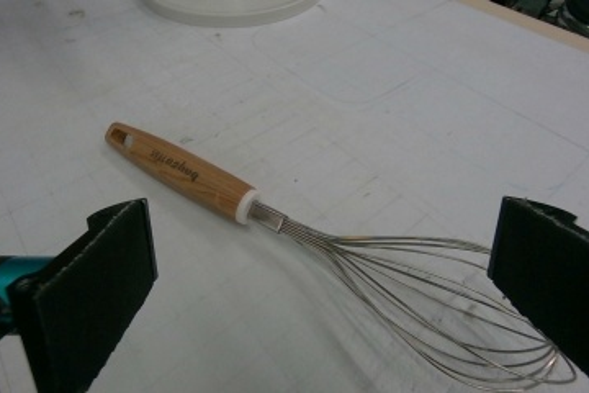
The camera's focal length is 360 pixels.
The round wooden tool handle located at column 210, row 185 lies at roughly 8 inches from the camera.
